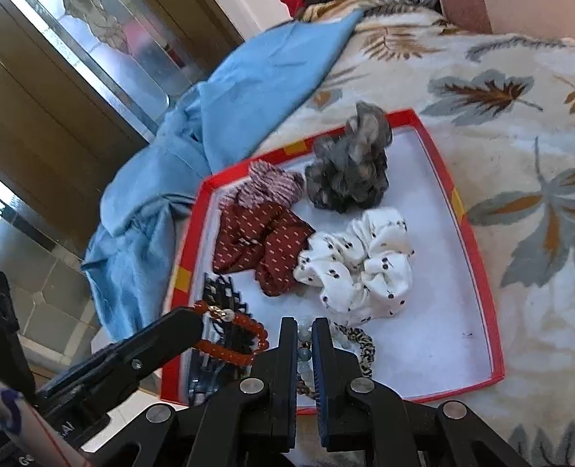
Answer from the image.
Checking the surface at 447,351 against the red-rimmed tray near 443,270, the farther from the camera turns out to be the red-rimmed tray near 443,270.
The estimated depth of the bed near 549,327 from the camera is 13.5 cm.
The surface at 112,56 and the bed near 549,327 are 119.0 cm apart.
The range from the camera to the surface at 222,225 is 25.6 cm.
From the viewpoint of this photo, the surface at 112,226 is 43.8 cm away.
In the real scene, the red-rimmed tray near 443,270 and the surface at 112,226 are separated by 47.3 cm, point to point.
The camera is separated from the surface at 545,319 by 14.0 cm.
